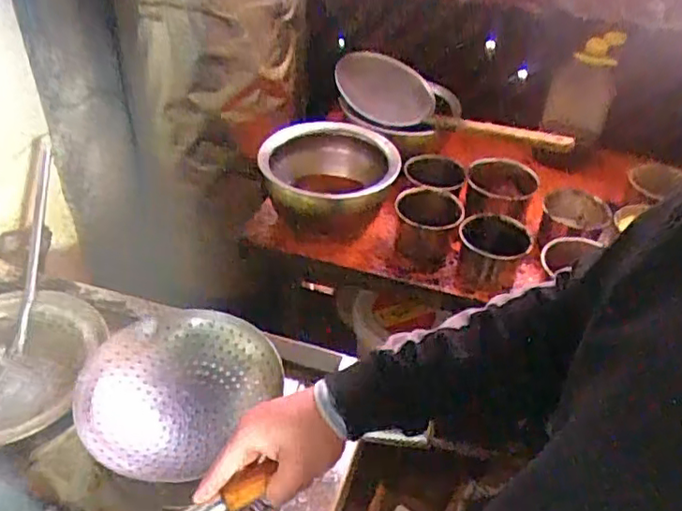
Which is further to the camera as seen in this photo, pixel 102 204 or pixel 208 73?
pixel 102 204

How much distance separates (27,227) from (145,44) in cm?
42.9

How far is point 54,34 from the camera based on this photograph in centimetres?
115.3

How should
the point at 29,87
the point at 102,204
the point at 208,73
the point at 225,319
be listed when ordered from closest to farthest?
the point at 225,319, the point at 29,87, the point at 208,73, the point at 102,204

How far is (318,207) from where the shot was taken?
1.19 m

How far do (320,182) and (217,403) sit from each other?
63.3 centimetres

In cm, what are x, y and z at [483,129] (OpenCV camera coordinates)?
(31.2, -27.5, 132.5)

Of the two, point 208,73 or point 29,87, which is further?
point 208,73

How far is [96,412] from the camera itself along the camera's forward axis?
2.819 feet

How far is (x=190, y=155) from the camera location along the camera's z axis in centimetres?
137.6

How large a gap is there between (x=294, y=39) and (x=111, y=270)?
0.76 meters

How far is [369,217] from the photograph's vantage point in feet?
4.33

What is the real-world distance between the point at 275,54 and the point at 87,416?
841 millimetres

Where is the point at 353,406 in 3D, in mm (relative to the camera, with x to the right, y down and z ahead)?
(14, 164, 658)

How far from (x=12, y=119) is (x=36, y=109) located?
5.7 cm

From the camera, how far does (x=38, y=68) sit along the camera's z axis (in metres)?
1.22

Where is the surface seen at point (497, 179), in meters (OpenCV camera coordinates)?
(0.360, -0.175, 1.391)

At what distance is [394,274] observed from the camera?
124.4cm

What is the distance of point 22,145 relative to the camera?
1.16 metres

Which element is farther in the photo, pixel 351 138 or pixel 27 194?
pixel 351 138

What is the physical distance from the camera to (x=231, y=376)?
96.4cm

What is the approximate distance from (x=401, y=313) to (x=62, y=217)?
0.79m

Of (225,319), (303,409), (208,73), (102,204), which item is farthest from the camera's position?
(102,204)
